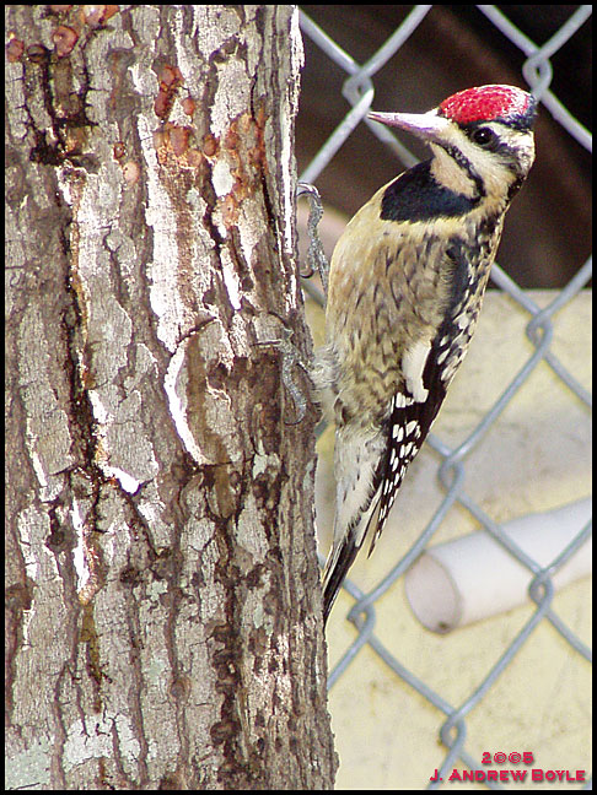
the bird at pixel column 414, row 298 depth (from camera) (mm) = 442
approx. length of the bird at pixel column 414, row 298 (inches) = 7
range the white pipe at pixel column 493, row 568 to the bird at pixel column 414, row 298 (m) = 0.14
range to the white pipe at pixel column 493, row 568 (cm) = 53
